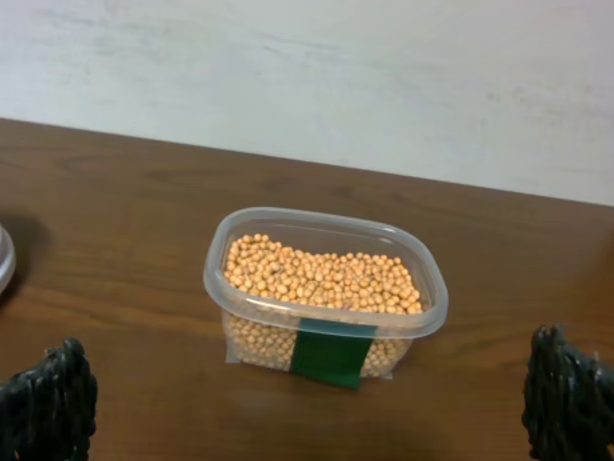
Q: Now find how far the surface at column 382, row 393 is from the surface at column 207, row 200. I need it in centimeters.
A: Close to 28.3 centimeters.
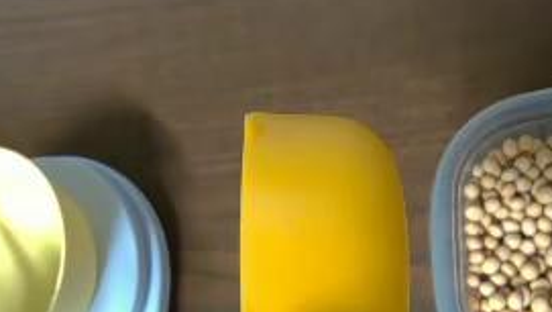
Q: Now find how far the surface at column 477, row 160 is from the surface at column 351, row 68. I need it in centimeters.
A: Close to 11.9 centimeters.
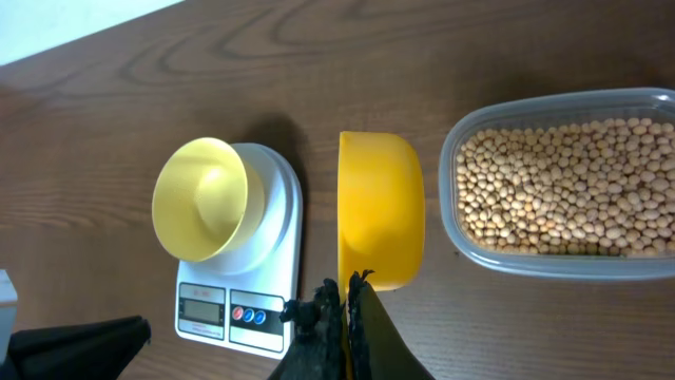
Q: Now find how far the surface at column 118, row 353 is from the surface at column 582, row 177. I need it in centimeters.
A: Close to 36.0 centimeters.
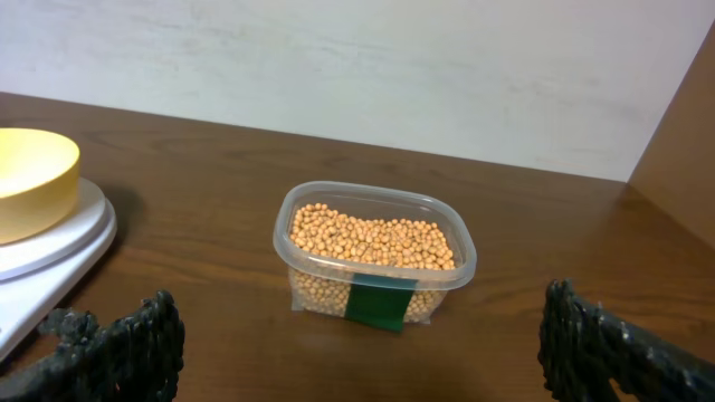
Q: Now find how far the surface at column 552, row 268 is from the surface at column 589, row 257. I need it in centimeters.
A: Close to 7.2 centimeters.
